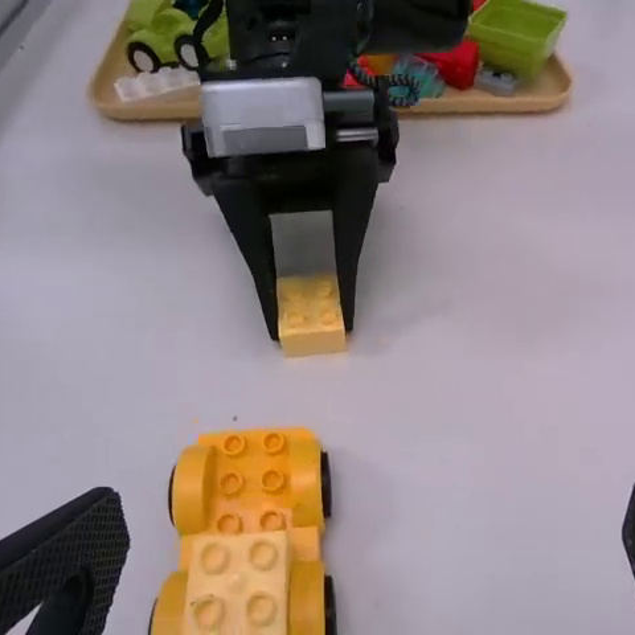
* **the green box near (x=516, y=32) horizontal offset from tool tip (inches):** right by 4.6
